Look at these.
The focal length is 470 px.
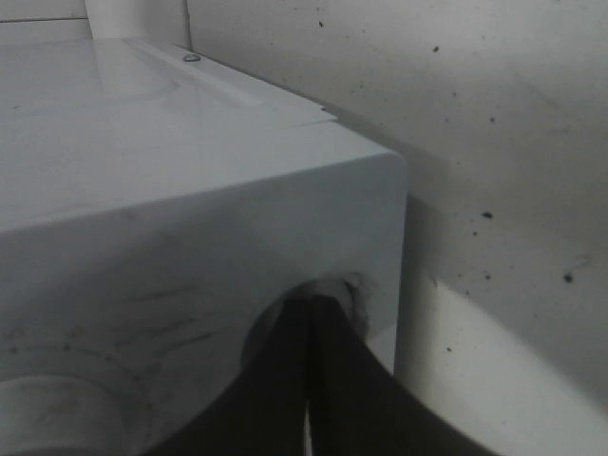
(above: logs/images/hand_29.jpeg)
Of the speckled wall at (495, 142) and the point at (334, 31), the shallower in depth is the speckled wall at (495, 142).
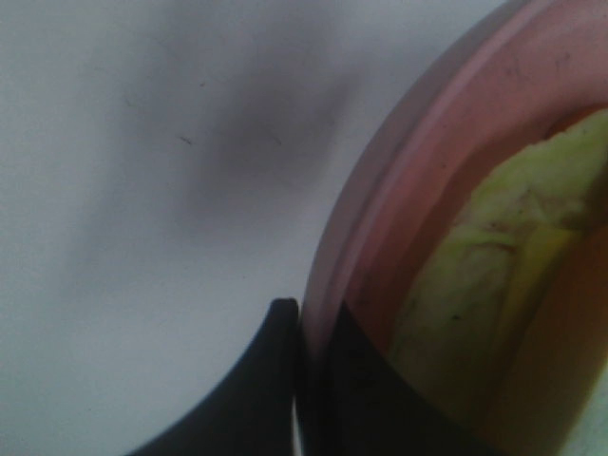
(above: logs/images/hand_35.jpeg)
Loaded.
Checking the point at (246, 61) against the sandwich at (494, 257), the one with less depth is the sandwich at (494, 257).
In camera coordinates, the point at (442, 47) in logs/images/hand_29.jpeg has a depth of 127 mm.
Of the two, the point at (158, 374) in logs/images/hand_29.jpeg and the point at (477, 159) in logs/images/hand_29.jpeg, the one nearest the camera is the point at (158, 374) in logs/images/hand_29.jpeg.
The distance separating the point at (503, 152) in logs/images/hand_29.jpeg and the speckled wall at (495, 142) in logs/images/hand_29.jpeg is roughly 3 mm.
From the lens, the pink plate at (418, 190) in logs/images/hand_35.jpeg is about 111 mm away.
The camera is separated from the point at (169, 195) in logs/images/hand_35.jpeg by 216 mm.
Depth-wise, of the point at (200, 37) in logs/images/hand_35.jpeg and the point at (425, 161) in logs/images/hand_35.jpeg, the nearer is the point at (425, 161) in logs/images/hand_35.jpeg.
